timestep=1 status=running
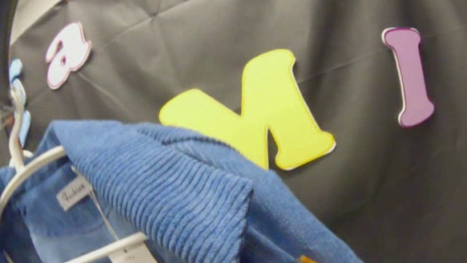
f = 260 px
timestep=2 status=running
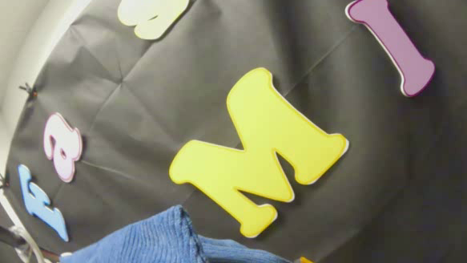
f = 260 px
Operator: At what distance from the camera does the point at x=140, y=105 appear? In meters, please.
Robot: 0.619 m
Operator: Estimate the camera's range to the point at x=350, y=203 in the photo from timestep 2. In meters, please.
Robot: 0.515 m
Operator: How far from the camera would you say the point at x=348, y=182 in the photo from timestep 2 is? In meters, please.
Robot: 0.513 m
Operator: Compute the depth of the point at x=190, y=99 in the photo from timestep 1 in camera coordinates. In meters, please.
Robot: 0.581 m
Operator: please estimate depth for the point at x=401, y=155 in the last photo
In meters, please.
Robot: 0.492 m
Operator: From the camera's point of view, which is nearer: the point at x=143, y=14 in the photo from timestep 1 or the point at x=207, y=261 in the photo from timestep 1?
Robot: The point at x=207, y=261 in the photo from timestep 1
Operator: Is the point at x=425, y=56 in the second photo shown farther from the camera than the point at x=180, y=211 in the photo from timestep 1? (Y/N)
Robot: Y
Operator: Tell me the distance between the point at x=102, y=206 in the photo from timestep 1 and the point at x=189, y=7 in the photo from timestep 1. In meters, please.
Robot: 0.614 m
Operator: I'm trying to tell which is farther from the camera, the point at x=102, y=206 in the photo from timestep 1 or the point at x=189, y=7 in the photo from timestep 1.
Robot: The point at x=189, y=7 in the photo from timestep 1
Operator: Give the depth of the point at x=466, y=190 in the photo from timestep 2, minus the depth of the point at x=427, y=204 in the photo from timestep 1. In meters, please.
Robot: -0.087 m
